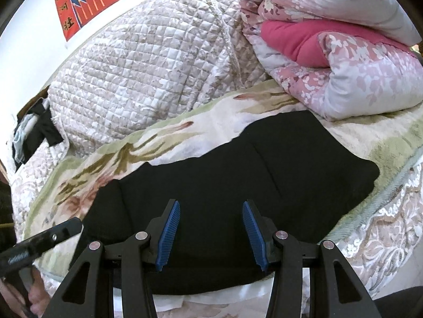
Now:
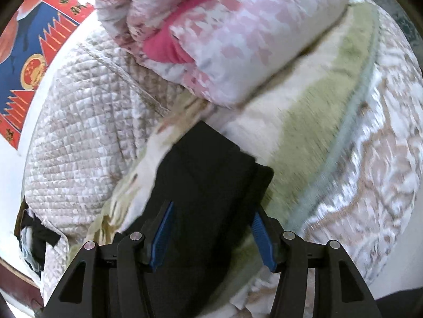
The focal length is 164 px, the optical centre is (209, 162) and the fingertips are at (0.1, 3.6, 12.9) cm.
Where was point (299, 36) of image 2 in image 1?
[392, 103]
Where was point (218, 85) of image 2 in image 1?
[331, 95]
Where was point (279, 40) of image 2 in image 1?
[383, 97]
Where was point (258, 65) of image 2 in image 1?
[366, 103]
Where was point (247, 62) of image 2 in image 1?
[364, 96]
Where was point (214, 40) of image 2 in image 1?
[357, 68]
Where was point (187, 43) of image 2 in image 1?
[339, 56]
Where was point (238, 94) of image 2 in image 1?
[342, 112]
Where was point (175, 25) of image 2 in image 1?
[335, 36]
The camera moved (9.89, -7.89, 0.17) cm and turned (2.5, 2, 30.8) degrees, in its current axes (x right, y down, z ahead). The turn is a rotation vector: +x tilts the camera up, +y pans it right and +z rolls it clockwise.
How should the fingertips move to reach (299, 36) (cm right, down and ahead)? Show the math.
Match in image 1: (392, 103)
Lens distortion: too large to triangulate
Estimated depth: about 14.5 cm
Right of the camera: about 11.9 cm
Down from the camera: about -16.7 cm
Offset = (right, down, depth) - fingertips = (11.9, -16.7, 14.5) - (0.1, 3.6, 12.9) = (11.8, -20.3, 1.6) cm
If I closed now, would that point be between the fingertips? no
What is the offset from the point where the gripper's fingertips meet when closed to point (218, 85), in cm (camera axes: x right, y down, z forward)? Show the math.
Match in image 1: (331, 95)
Lens distortion: too large to triangulate
Estimated depth: about 19.3 cm
Right of the camera: about 1.1 cm
Down from the camera: about -9.8 cm
Offset = (right, down, depth) - fingertips = (1.1, -9.8, 19.3) - (0.1, 3.6, 12.9) = (1.0, -13.4, 6.4) cm
If I closed now, would that point be between the fingertips? no
